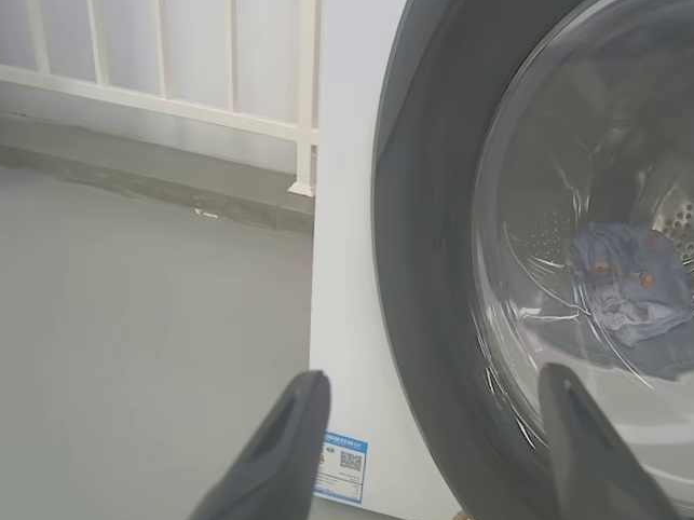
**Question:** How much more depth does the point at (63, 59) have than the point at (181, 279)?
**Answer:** It's 0.32m farther away.

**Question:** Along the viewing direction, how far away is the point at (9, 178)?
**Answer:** 1.75m.

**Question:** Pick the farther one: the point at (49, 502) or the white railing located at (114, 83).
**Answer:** The more distant is the white railing located at (114, 83).

